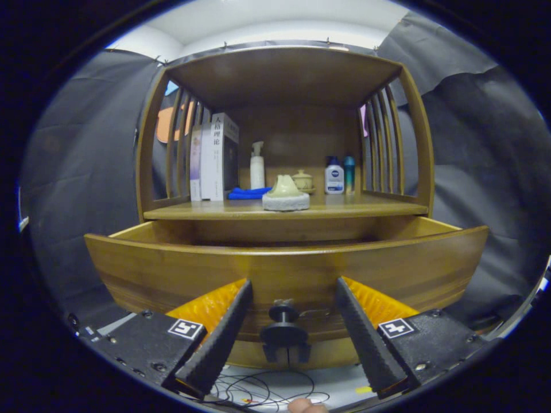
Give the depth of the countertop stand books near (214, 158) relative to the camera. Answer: 45.4cm.
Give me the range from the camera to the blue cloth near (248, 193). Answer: 47.7cm.
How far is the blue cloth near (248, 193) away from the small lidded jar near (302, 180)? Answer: 16.4cm.
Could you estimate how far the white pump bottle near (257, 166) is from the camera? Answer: 56.2cm.
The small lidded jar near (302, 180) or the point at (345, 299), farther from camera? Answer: The small lidded jar near (302, 180).
